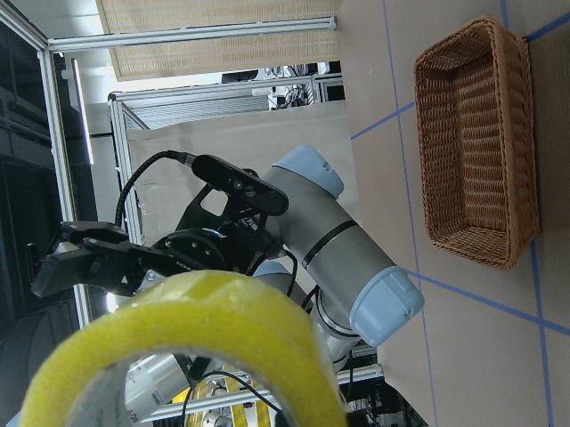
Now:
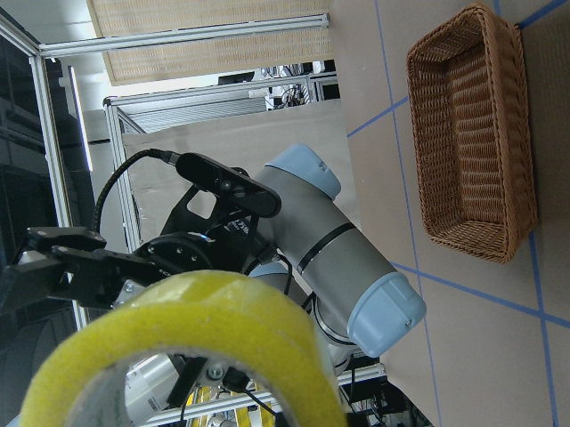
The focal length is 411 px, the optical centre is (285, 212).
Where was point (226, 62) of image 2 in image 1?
[231, 61]
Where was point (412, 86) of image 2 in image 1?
[419, 93]
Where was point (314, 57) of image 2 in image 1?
[320, 58]
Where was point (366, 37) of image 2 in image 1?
[373, 42]
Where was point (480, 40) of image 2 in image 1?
[488, 51]
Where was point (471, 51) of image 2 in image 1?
[478, 61]
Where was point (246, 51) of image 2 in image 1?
[252, 50]
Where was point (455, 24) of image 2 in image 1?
[464, 35]
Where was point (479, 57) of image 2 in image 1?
[486, 67]
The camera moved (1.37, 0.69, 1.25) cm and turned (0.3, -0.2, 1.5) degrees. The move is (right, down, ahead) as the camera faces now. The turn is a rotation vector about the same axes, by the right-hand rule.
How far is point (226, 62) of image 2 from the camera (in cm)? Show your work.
Same point in image 1: (231, 61)
Lens distortion: small
Corrected for the turn = (231, 61) rotated by (-0.3, 0.2, -1.5) degrees = (229, 65)
Shift in x = 229 − 226 = 3 px, too small to triangulate
Depth by eye ≈ 188.1 cm
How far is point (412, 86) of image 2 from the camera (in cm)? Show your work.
Same point in image 1: (419, 93)
Lens distortion: small
Corrected for the turn = (419, 93) rotated by (-0.3, 0.2, -1.5) degrees = (417, 92)
Shift in y = 92 − 86 = 6 px, too small to triangulate
Depth by eye ≈ 72.8 cm
